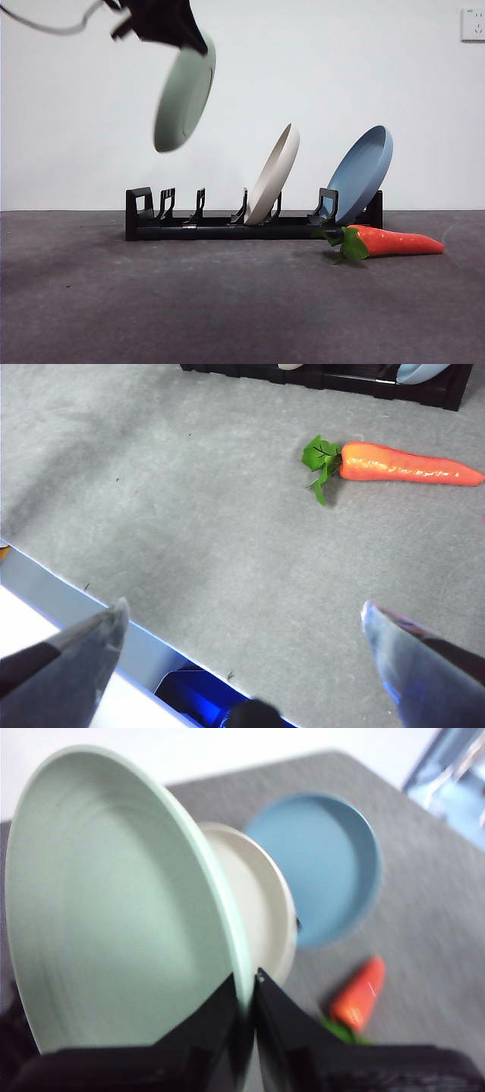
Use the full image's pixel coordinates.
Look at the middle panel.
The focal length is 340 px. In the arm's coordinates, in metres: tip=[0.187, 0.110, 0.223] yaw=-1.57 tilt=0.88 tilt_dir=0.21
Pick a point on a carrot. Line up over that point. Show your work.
Carrot: pixel (410, 465)
Where the gripper would land: (301, 677)
Error right in the image: about 0.125 m
Error up in the image: about 0.196 m
Image right, in the arm's axes = (cos(yaw), sin(yaw)) = (cos(-1.57), sin(-1.57)) = (0.001, -1.000)
Image up, in the arm's axes = (-sin(yaw), cos(yaw)) = (1.000, 0.001)
Move = error right * image right + error up * image up = 0.125 * (0.001, -1.000) + 0.196 * (1.000, 0.001) = (0.196, -0.125) m
Goal = tip + move = (0.187, 0.110) + (0.196, -0.125) = (0.383, -0.015) m
Distance to move = sqrt(0.196^2 + (-0.125)^2) = 0.232 m
Lined up already (within 0.02 m)? 0.232 >= 0.02, so no
